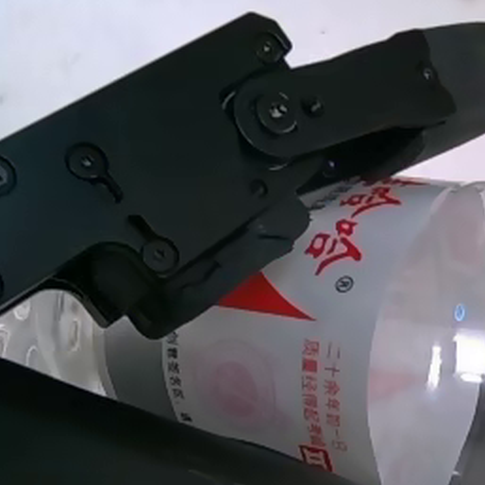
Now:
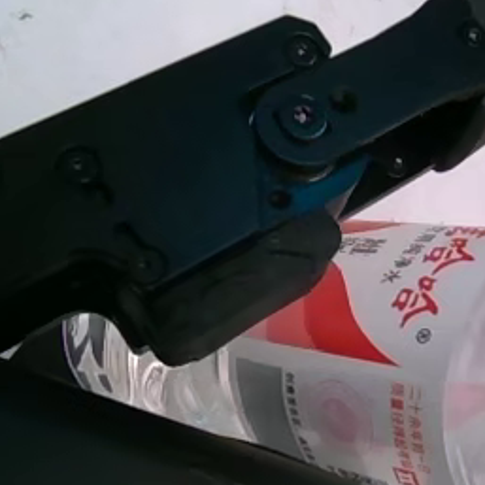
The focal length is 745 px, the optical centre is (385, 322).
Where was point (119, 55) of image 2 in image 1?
out of view
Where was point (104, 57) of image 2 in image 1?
out of view
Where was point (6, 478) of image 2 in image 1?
on the gripper
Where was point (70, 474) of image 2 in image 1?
on the gripper
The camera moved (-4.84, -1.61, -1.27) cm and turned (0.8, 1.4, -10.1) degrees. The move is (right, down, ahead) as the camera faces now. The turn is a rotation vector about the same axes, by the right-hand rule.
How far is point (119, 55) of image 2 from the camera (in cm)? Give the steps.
In image 1: out of view, so can't triangulate
Depth by eye ≈ 18.3 cm
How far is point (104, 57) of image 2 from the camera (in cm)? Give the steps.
In image 1: out of view, so can't triangulate
Depth by eye ≈ 18.0 cm
